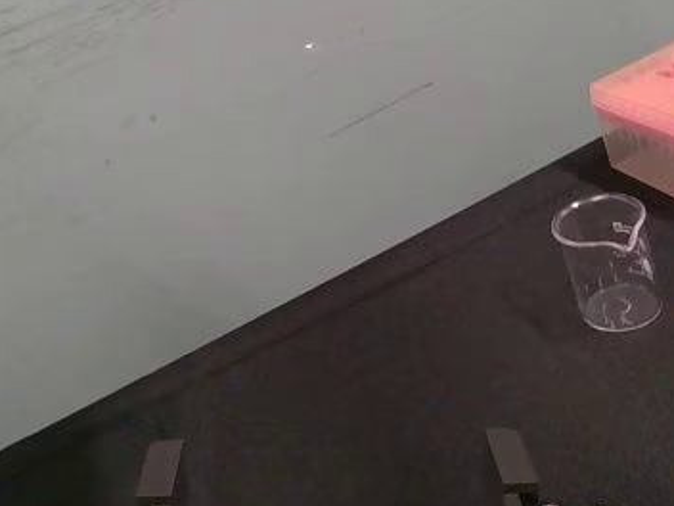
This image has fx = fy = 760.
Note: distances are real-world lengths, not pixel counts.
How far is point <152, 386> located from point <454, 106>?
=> The distance is about 401 millimeters.
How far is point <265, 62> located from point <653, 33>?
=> The distance is about 397 millimeters.
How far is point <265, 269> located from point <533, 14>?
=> The distance is about 355 millimeters.
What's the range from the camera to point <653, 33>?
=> Somewhere near 755 millimeters.
